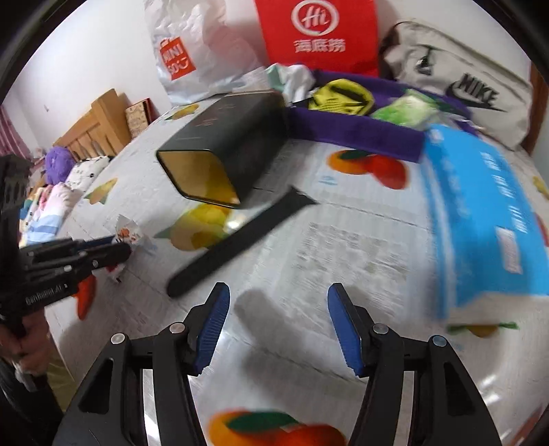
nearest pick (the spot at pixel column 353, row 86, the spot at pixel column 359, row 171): The spot at pixel column 359, row 171
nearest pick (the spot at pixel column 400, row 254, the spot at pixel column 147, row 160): The spot at pixel column 400, row 254
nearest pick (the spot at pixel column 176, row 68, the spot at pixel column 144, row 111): The spot at pixel column 176, row 68
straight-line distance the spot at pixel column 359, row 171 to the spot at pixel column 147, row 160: 30 centimetres
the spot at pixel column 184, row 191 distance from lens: 19 centimetres
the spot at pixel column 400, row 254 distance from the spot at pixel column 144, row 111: 90 centimetres
